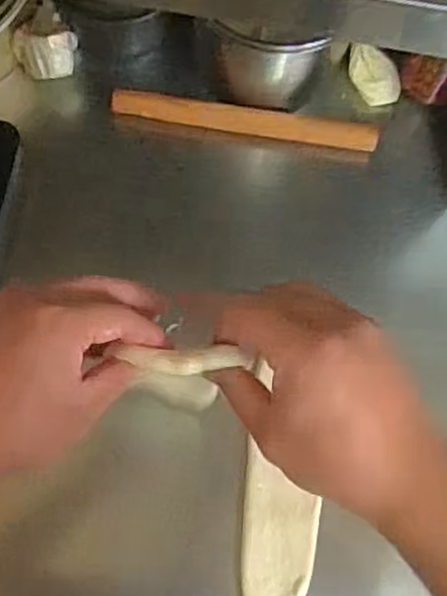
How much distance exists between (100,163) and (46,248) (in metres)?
0.120

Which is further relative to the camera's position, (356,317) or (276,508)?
(276,508)

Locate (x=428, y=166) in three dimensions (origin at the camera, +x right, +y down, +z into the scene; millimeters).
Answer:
(225, -141, 794)

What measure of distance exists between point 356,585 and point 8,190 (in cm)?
53.8

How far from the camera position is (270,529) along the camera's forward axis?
2.072 ft

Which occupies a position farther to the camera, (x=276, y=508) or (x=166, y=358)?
(x=276, y=508)

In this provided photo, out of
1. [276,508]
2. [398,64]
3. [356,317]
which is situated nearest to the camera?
[356,317]

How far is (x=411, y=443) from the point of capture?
317 millimetres

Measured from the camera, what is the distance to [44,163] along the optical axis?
30.68 inches

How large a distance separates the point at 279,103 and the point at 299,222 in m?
0.134

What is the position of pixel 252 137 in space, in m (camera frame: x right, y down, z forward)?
(0.030, -0.178, 0.790)

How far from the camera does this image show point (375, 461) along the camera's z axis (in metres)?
0.313

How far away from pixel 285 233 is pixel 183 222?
123mm

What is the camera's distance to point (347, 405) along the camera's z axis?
1.016 ft

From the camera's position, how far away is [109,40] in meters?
0.761

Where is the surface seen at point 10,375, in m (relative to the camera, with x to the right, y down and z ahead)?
(-0.103, 0.038, 0.305)

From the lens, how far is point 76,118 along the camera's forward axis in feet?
2.565

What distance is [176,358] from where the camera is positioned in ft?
1.191

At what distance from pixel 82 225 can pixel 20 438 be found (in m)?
0.524

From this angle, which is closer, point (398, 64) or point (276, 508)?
point (276, 508)

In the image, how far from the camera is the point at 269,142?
788 mm

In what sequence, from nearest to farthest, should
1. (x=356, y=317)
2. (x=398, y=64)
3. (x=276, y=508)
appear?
(x=356, y=317)
(x=276, y=508)
(x=398, y=64)

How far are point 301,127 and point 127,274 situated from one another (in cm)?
26.2
